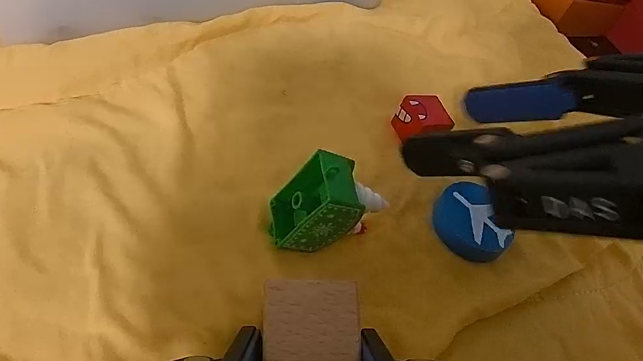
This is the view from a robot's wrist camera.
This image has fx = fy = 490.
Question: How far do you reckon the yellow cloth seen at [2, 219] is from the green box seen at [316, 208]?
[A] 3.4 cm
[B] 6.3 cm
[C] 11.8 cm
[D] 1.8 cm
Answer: [C]

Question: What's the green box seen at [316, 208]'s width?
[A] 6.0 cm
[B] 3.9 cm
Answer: [B]

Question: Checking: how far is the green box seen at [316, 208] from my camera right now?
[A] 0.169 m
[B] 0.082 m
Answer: [A]

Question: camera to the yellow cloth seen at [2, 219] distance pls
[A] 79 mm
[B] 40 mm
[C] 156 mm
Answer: [C]

